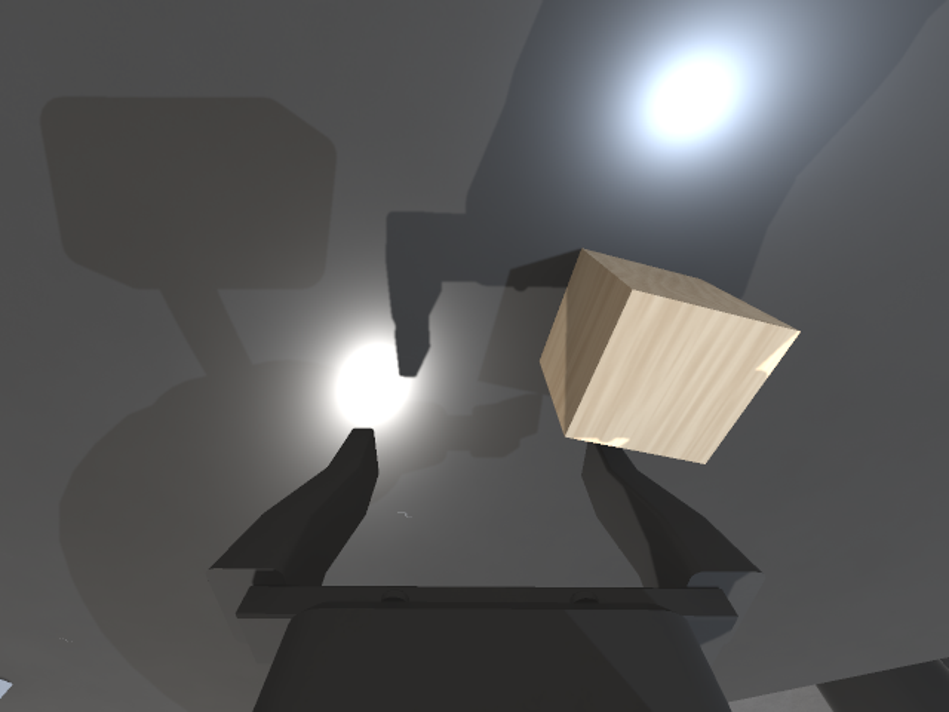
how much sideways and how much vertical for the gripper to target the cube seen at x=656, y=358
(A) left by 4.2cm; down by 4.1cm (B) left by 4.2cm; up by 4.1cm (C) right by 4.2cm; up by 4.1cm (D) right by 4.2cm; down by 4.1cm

(C) right by 4.2cm; up by 4.1cm

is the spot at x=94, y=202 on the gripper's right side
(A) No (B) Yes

(A) No

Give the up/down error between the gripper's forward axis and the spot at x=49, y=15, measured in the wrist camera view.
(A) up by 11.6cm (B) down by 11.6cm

(A) up by 11.6cm

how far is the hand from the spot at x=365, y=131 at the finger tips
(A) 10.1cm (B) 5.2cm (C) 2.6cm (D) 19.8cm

(A) 10.1cm

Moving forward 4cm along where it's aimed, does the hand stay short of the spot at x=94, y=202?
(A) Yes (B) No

(B) No

